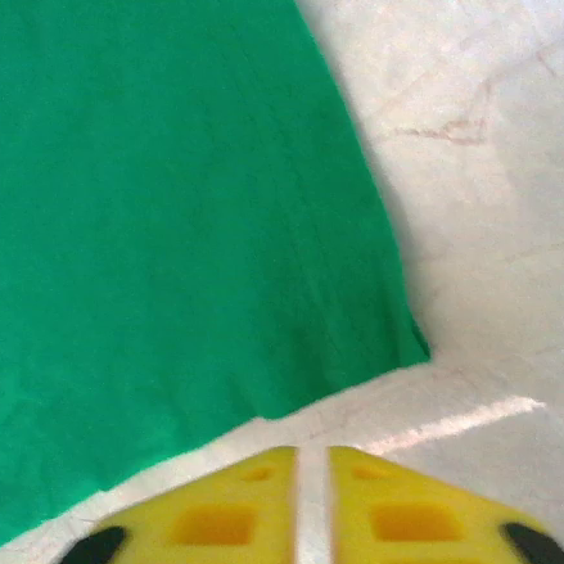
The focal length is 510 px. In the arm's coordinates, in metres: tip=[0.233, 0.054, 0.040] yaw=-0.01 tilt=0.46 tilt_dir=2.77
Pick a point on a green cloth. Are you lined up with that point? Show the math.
Green cloth: at (148, 253)
Spot straight below the gripper: (366, 394)
Offset right in the picture ≈ -0.060 m
Offset up in the picture ≈ 0.029 m
Picture right, in the arm's axes = (cos(yaw), sin(yaw)) = (cos(-0.01), sin(-0.01)) = (1.000, -0.010)
Picture up, in the arm's axes = (-sin(yaw), cos(yaw)) = (0.010, 1.000)
Move = offset right × picture right + offset up × picture up = -0.060 × (1.000, -0.010) + 0.029 × (0.010, 1.000) = (-0.060, 0.030) m
Target = tip + move = (0.233, 0.054) + (-0.060, 0.030) = (0.173, 0.084) m
Distance to move = √((-0.060)² + 0.030²) = 0.067 m
Lined up (within 0.02 m)? 0.067 ≥ 0.02, so no
